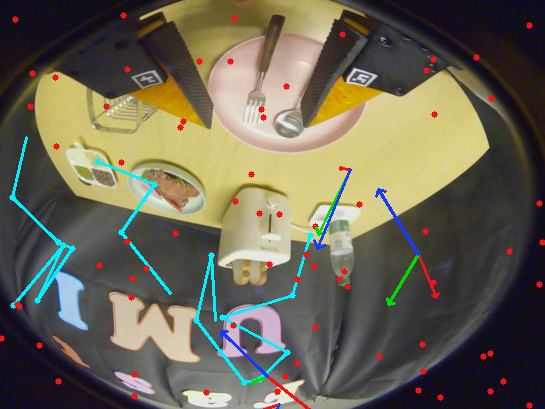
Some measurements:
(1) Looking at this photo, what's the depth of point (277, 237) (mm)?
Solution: It's roughly 354 mm from the lens.
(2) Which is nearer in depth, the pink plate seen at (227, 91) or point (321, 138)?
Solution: The pink plate seen at (227, 91).
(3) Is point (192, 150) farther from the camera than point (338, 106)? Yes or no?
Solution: yes
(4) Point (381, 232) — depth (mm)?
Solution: The depth is 807 mm.
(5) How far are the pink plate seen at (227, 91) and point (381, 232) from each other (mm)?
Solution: My estimate is 922 mm.
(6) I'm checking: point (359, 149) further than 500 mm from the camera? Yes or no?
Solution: no
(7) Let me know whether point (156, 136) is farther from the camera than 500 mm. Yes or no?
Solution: no
